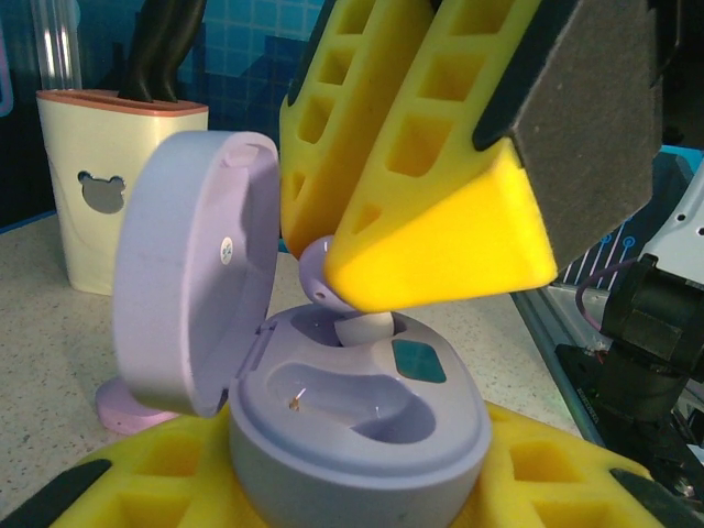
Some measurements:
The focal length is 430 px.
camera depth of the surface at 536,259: 7 centimetres
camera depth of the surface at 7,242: 55 centimetres
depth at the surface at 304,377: 7 centimetres
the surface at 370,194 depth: 7 centimetres
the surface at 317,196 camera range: 9 centimetres
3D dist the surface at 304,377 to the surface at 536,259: 4 centimetres
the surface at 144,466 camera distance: 6 centimetres
